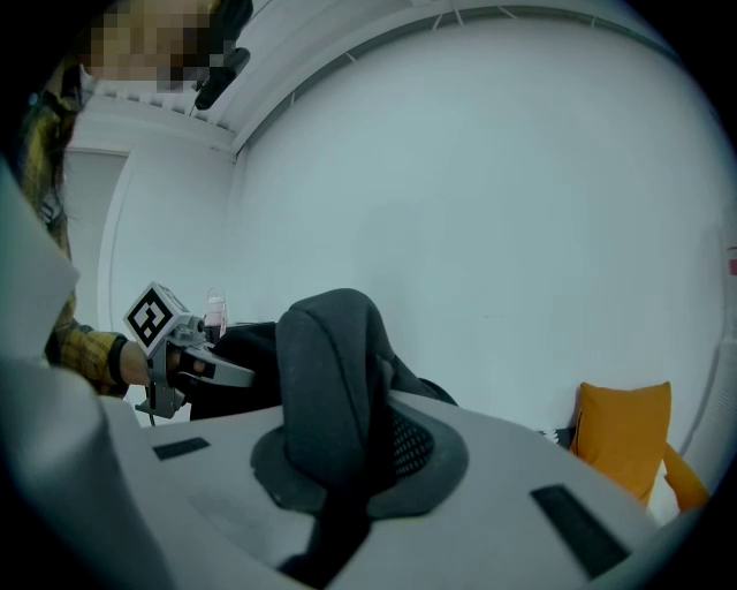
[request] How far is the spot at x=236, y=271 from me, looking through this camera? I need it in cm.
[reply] 115.0 cm
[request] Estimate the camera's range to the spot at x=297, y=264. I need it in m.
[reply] 0.770 m
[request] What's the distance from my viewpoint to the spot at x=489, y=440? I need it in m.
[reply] 0.046 m
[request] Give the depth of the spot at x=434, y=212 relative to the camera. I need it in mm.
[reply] 467 mm
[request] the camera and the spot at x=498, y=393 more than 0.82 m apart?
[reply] no
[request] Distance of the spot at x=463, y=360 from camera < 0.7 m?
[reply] yes
